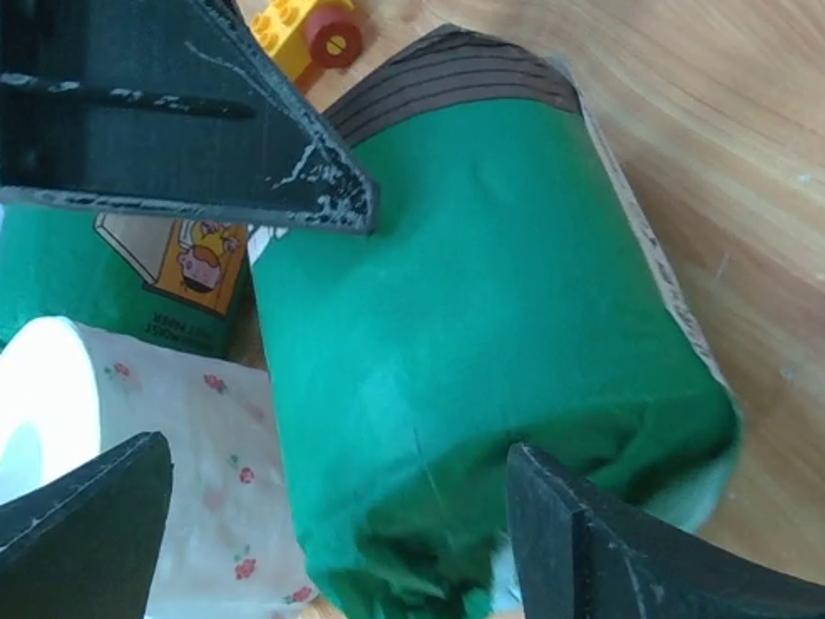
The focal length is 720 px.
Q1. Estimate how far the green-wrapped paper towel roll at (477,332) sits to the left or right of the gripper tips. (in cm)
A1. Right: 2.9 cm.

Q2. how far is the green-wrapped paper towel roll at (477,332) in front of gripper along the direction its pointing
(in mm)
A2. Roughly 20 mm.

